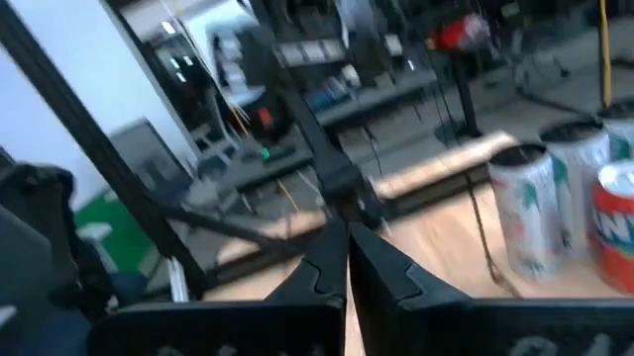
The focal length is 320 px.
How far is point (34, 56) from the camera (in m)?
0.49
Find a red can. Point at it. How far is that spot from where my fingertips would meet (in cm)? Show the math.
Where the fingertips would meet: pixel (354, 232), depth ~ 10.9 cm
Red can: pixel (612, 236), depth ~ 29.5 cm
Ahead = object depth - fingertip depth = 29.5 - 10.9 = 18.6 cm
Right of the fingertips ~ 25.7 cm
Down from the fingertips ~ 3.6 cm
Distance = sqrt(ahead**2 + right**2 + down**2) = sqrt(18.6**2 + 25.7**2 + 3.6**2) = 31.9 cm
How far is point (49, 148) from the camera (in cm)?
259.7
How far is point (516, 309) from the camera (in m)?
0.04
